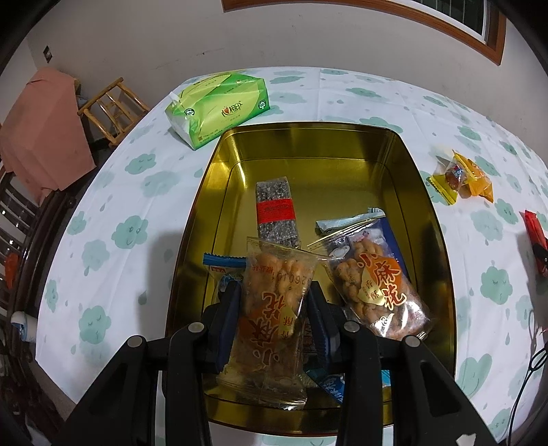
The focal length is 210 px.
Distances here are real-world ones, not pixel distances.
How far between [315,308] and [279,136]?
0.550ft

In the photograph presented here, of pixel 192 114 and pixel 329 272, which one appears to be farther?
pixel 192 114

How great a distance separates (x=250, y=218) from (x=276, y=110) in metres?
0.20

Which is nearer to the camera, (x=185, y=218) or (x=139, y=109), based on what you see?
(x=185, y=218)

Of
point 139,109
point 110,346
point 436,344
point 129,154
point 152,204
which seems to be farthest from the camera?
point 139,109

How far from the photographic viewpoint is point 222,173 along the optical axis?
190 mm

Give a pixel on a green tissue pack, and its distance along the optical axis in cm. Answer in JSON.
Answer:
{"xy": [219, 106], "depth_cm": 23.6}

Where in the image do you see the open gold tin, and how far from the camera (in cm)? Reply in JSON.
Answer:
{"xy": [434, 219], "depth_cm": 11.7}

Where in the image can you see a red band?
[276, 212]

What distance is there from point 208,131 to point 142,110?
1.43m

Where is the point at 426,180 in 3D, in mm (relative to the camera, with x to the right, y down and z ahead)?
(180, -61, 195)

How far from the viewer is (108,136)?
0.93 m

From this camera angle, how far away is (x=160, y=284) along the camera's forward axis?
17.2cm

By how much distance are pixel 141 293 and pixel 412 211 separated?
260 mm

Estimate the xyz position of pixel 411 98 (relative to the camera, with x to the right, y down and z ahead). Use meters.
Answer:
(0.282, -0.275, 0.296)

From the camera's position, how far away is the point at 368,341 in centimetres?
6.5

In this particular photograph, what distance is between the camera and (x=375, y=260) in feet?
0.40

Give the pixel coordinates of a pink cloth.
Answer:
(44, 127)

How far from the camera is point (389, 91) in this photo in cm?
31.1

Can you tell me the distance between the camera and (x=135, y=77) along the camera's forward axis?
940 mm

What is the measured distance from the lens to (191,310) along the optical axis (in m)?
0.13
